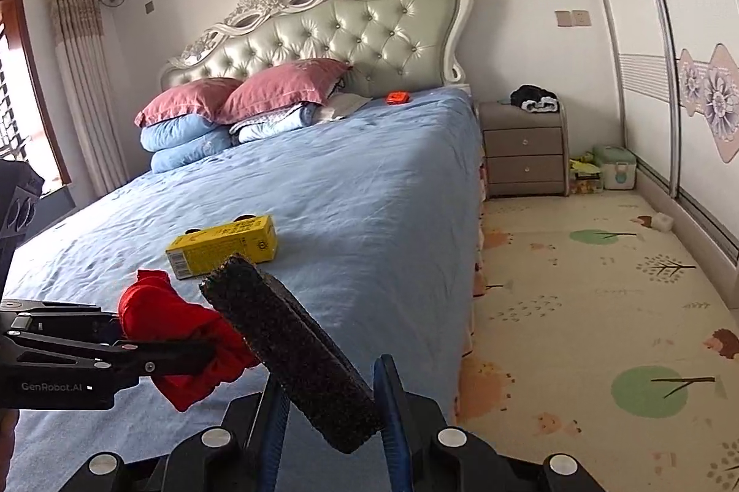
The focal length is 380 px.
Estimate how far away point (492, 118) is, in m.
1.48
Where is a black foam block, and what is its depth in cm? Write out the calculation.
Position in the image: (291, 353)
Edge pixels: (222, 263), (369, 439)
Size in pixels = sqrt((369 - 222)**2 + (439 - 263)**2) = 229 px
Actual size ~ 6.6 cm
Distance = focal length * actual size / size in pixels = 380 * 6.6 / 229 = 11.0 cm
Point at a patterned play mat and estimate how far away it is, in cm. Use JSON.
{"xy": [607, 328], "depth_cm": 78.4}
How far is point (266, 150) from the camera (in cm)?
129.5
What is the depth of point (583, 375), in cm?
69.9
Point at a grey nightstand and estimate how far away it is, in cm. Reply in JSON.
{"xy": [524, 151], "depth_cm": 148.9}
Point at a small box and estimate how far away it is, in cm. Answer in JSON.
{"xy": [613, 169], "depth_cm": 140.3}
